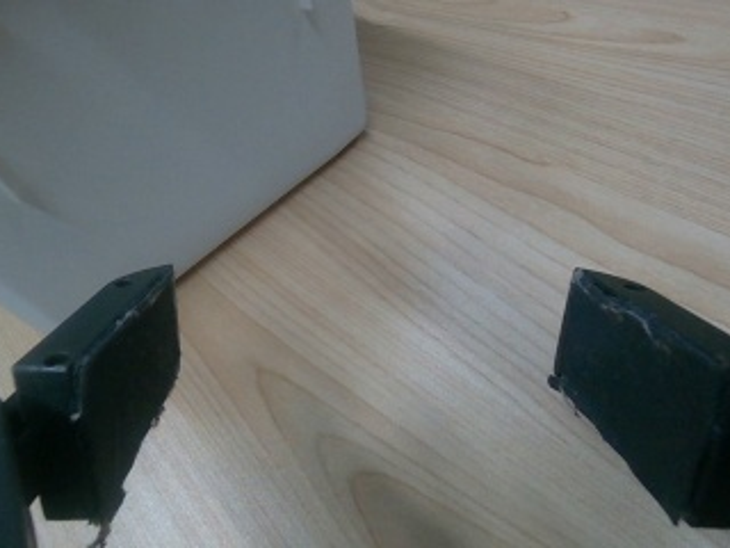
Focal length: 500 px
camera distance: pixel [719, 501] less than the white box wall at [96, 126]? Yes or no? yes
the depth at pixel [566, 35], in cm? 23.9 cm
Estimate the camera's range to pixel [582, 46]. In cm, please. 23.2 cm
